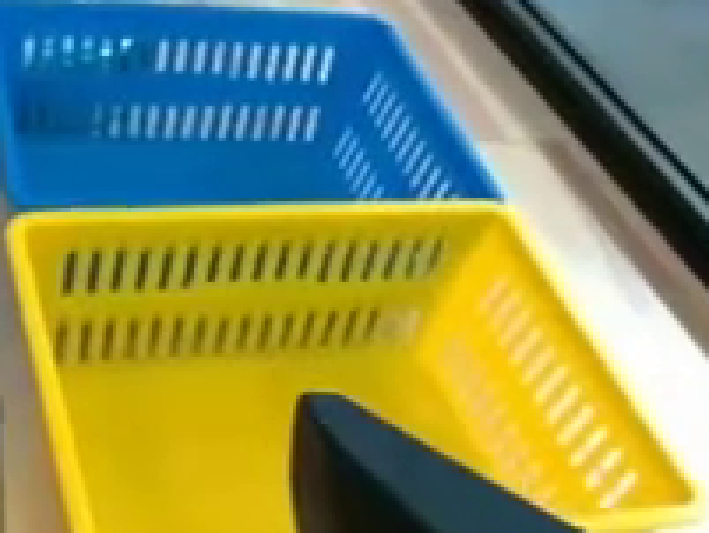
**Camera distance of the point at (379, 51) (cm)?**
43.5 centimeters.

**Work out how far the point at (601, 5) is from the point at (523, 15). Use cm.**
235.7 centimeters.

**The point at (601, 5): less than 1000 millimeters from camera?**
No.

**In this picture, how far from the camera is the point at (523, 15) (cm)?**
56.7 centimeters.

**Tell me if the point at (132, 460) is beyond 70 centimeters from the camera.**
No.

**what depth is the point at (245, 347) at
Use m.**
0.355 meters.

